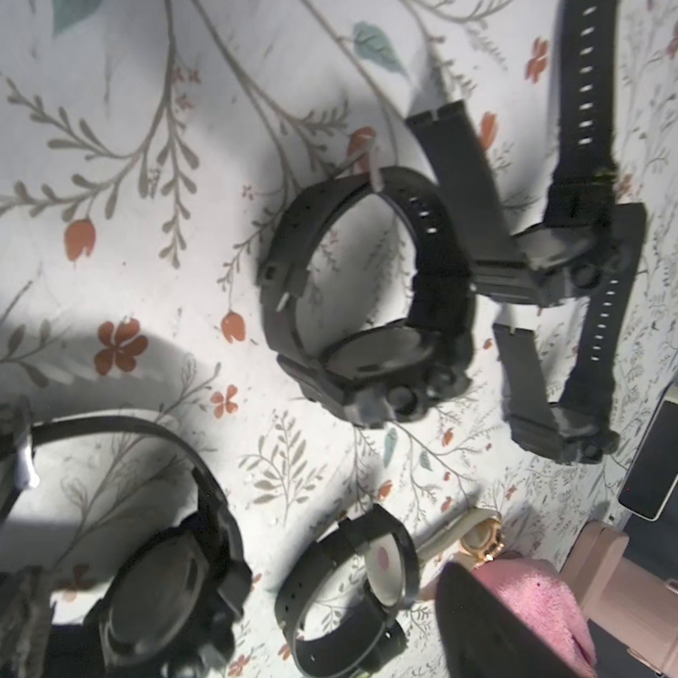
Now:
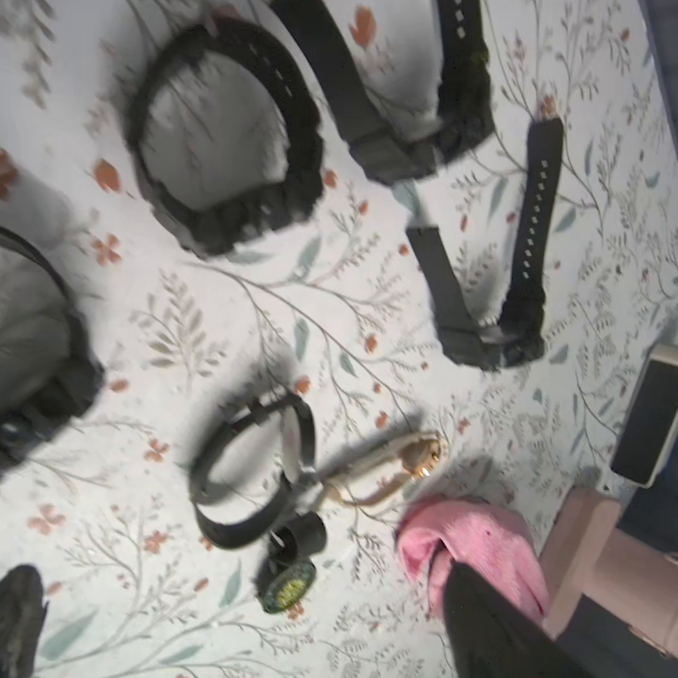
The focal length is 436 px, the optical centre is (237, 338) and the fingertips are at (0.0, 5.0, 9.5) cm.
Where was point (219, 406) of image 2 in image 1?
[310, 527]
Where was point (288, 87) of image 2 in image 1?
[433, 226]
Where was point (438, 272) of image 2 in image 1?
[524, 368]
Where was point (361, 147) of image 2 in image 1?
[482, 269]
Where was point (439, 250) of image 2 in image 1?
[531, 352]
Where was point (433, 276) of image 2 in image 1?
[514, 370]
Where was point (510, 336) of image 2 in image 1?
[583, 428]
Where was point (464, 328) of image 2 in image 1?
[543, 423]
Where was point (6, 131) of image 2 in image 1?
[139, 299]
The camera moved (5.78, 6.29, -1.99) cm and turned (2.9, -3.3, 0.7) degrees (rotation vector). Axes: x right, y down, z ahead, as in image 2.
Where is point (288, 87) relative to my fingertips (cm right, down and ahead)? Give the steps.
In image 1: (433, 226)
Lens distortion: small
Without the rotation = (433, 226) rotated by (-2.9, 3.3, -0.7) degrees = (460, 244)
Shift in x = 460 - 288 = 172 px
Pixels from centre = 460 - 237 = 223 px
Depth = (focal length × move right - pixels from centre × move ahead) / shift = (436 × 5.78 - 223 × (-1.99)) / 172 = (2520.08 - (-443.77)) / 172 = 2963.85 / 172 = 17.2 cm
Right of the camera ≈ 2.0 cm
Down from the camera ≈ -9.3 cm
Offset = (right, down, depth) - fingertips = (2.0, -9.3, 17.2) - (0.0, 5.0, 9.5) = (2.0, -14.3, 7.7) cm
Between the fingers? no
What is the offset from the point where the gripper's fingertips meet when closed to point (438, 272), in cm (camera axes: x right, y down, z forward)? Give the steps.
In image 1: (524, 368)
Lens distortion: small
Without the rotation = (524, 368) rotated by (-2.9, 3.3, -0.7) degrees = (563, 388)
Shift in x = 563 - 438 = 125 px
Pixels from centre = 563 - 237 = 326 px
Depth = (focal length × move right - pixels from centre × move ahead) / shift = (436 × 5.78 - 326 × (-1.99)) / 125 = (2520.08 - (-648.74)) / 125 = 3168.82 / 125 = 25.4 cm
Right of the camera ≈ 11.7 cm
Down from the camera ≈ -3.6 cm
Offset = (right, down, depth) - fingertips = (11.7, -3.6, 25.4) - (0.0, 5.0, 9.5) = (11.7, -8.6, 15.9) cm
Between the fingers? no
